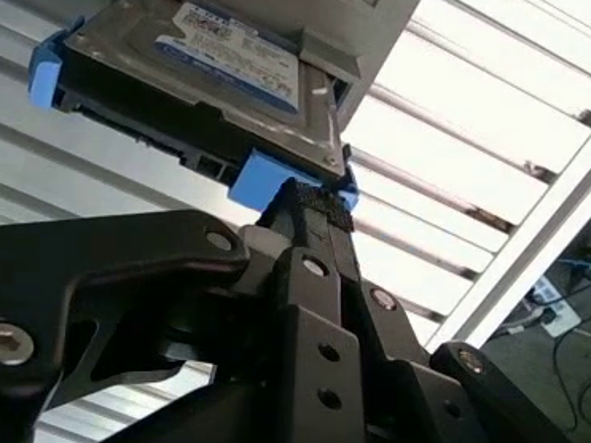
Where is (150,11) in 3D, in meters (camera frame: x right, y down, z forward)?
(-0.060, -0.086, 0.262)

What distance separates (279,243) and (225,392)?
0.176 feet

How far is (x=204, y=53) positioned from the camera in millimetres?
251

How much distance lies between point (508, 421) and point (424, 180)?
29.8cm

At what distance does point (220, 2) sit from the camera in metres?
0.33

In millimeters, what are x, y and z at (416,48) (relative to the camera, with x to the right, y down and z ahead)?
(66, -94, 353)

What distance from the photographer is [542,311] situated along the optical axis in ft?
4.70

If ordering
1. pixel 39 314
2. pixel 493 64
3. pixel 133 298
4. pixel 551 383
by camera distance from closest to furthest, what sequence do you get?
1. pixel 39 314
2. pixel 133 298
3. pixel 493 64
4. pixel 551 383

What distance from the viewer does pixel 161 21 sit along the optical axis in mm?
259

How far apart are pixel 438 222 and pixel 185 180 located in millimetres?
162

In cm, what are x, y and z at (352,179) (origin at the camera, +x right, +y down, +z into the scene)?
(2.0, -1.5, 22.9)

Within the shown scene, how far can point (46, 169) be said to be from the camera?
0.39m

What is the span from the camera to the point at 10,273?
0.266 feet

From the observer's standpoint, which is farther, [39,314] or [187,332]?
[187,332]

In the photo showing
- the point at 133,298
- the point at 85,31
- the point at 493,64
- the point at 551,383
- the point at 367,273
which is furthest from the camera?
the point at 551,383

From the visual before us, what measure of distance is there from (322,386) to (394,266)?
0.34m

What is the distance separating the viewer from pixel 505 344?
1506 mm

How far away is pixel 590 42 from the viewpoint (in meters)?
0.35

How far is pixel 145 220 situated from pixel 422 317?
36.2cm

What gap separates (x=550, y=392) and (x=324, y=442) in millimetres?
1668

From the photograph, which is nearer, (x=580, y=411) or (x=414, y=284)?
(x=414, y=284)

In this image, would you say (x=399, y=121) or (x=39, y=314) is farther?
(x=399, y=121)

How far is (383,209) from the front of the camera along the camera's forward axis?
403mm
